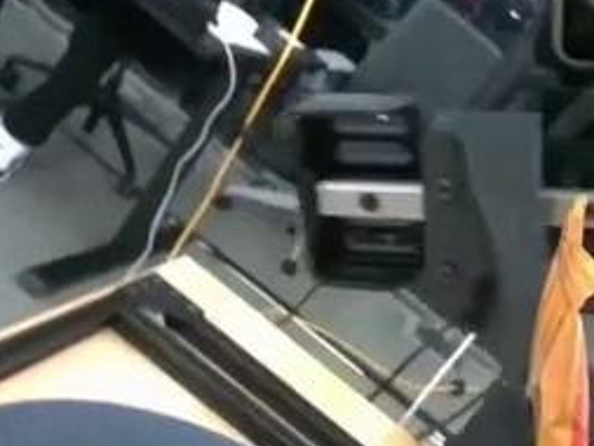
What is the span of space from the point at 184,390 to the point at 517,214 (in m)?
0.512

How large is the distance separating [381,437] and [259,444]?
14.7 centimetres

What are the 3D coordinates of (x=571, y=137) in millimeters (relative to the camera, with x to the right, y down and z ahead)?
(73, -23, 195)

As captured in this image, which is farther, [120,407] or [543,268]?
[120,407]

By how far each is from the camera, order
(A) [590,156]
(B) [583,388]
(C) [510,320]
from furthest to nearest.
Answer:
(A) [590,156] → (C) [510,320] → (B) [583,388]

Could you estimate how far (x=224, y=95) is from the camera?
2.024m

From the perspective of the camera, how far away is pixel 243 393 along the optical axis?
0.663 m

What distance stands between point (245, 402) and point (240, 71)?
140.2 cm

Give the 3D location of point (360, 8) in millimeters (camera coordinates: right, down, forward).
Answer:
(272, -878, 3204)

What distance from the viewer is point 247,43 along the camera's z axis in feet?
6.298

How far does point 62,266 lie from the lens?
6.738 ft

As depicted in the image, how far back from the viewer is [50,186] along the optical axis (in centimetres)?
234.1

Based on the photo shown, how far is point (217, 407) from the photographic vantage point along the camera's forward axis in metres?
0.645

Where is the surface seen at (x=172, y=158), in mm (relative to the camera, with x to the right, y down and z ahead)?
(-313, -165, 2126)

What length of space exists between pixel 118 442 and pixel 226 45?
4.546ft

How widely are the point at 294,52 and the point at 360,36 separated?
1.167m

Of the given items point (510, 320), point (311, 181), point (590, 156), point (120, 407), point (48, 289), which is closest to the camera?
point (510, 320)

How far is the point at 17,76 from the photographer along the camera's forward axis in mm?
2633

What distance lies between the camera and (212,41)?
1808 millimetres

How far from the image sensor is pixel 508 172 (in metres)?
0.177

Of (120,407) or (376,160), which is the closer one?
(376,160)

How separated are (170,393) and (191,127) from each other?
149.4cm

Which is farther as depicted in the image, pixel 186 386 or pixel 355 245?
pixel 186 386
